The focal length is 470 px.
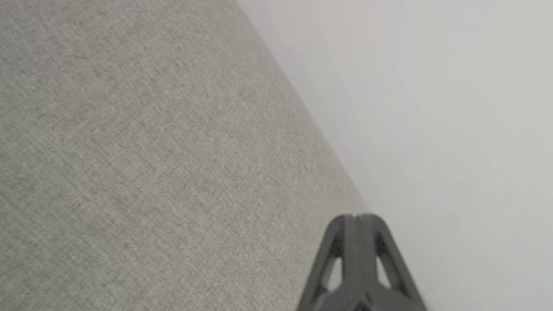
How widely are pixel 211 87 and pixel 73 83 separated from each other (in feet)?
0.327

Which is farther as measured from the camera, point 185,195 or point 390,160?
point 390,160

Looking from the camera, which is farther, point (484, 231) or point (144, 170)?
point (484, 231)

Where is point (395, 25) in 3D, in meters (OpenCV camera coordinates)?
(0.148, -0.164, 0.568)

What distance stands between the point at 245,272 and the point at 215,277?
2.3cm

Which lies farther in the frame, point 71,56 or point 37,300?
point 71,56

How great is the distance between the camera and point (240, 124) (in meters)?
0.322

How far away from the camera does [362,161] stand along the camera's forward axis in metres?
0.677

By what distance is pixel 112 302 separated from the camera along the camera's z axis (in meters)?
0.198

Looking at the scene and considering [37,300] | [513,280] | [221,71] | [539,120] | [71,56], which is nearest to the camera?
[37,300]

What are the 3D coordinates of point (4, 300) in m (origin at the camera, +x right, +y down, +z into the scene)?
(-0.090, 0.048, 0.171)

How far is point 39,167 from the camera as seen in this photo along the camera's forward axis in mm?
198

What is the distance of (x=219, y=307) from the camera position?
0.782 ft

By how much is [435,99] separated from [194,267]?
46.0cm

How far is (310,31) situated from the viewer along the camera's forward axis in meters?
0.602

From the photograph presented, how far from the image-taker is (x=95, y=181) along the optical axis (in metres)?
0.215

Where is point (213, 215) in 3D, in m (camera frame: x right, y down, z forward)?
(-0.033, 0.032, 0.261)

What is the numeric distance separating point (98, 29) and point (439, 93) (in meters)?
0.455

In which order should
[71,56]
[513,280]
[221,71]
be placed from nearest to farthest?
[71,56]
[221,71]
[513,280]

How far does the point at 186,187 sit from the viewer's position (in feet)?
0.834

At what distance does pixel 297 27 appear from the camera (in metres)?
0.604

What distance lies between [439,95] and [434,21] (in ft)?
0.326

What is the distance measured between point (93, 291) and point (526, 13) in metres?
0.535
